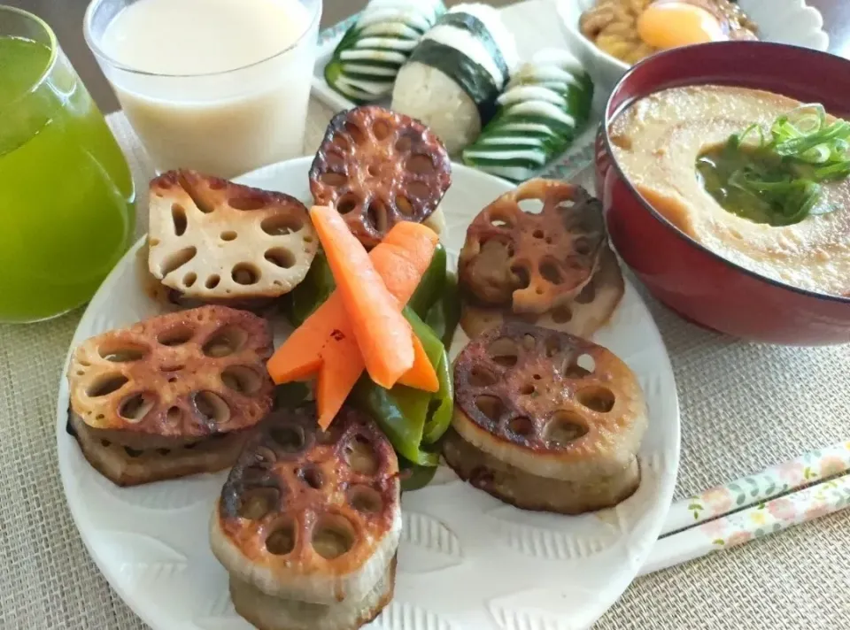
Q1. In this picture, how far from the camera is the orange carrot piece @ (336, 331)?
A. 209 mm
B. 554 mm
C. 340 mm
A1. C

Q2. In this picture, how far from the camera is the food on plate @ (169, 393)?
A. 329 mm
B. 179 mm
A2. A

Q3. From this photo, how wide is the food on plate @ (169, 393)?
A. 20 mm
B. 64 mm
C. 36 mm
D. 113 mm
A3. B

